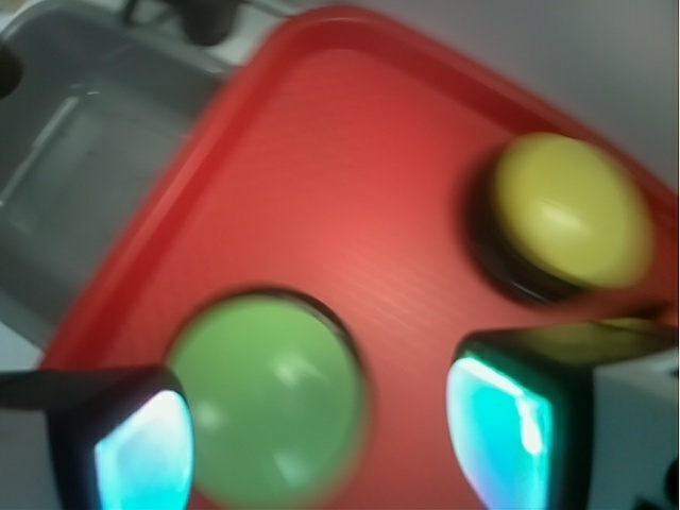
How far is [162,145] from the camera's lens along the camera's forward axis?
0.181 m

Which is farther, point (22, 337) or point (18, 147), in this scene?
point (18, 147)

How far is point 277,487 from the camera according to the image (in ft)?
0.371

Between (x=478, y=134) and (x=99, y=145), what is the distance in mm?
209

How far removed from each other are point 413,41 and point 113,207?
186 millimetres

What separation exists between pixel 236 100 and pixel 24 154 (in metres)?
0.120

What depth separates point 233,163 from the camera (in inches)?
7.08

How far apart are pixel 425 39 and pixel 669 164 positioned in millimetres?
174

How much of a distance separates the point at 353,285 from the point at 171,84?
0.150 m

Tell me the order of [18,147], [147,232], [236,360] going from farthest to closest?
1. [18,147]
2. [147,232]
3. [236,360]

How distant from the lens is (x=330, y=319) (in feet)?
0.464

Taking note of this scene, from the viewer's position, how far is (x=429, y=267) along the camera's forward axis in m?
0.174

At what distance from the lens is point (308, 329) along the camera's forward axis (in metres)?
0.128

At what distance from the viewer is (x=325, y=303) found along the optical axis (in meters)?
0.165

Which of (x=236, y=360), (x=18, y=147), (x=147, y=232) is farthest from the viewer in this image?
(x=18, y=147)

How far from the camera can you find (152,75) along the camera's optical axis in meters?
0.190

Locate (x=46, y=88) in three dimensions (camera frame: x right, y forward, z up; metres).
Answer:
(-0.158, 0.184, 0.098)

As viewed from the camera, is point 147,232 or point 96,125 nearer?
point 147,232

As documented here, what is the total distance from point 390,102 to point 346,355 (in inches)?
5.74

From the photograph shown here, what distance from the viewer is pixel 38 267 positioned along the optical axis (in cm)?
16.2

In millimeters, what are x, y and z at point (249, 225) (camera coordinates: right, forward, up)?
(-36, 172, 17)

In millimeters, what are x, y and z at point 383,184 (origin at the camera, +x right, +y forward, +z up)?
(32, 184, 40)

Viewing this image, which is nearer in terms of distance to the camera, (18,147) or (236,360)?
(236,360)
